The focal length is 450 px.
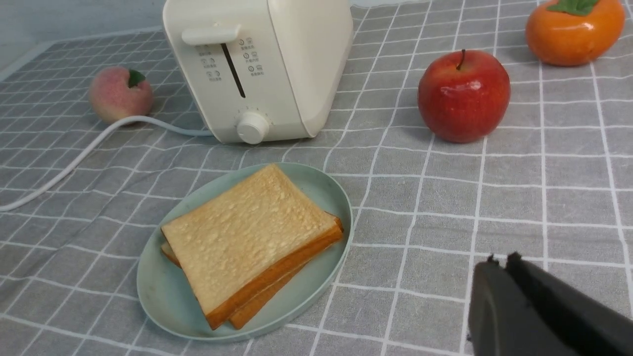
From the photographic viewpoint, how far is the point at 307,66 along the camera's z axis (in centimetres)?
42.2

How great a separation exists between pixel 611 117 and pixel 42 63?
1.015 metres

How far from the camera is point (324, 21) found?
0.469 metres

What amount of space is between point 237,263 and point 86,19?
878mm

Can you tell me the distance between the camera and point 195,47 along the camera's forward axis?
0.410 m

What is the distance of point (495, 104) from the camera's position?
1.255 ft

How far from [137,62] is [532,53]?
25.02 inches

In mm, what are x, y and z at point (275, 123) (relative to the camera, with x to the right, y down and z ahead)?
(-51, -63, 448)

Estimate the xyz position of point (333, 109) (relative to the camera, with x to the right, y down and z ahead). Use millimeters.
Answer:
(9, -90, 525)

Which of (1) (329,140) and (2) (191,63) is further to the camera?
(1) (329,140)

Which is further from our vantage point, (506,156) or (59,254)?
(59,254)

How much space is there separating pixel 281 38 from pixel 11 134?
0.553 meters

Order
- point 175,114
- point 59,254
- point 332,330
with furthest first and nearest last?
point 175,114
point 59,254
point 332,330

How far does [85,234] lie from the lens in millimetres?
455

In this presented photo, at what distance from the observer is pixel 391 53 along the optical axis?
58.7cm

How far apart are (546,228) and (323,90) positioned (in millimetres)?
243

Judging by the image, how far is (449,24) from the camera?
0.602 m

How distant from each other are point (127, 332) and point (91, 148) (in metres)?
0.308

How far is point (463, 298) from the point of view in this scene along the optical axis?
12.08 inches

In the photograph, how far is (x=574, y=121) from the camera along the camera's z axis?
1.338 ft

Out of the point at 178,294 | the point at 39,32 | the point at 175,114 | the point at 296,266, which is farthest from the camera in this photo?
the point at 39,32

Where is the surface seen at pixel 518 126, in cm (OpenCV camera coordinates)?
(18.0, -5.6, 42.2)

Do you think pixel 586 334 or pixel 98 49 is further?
pixel 98 49
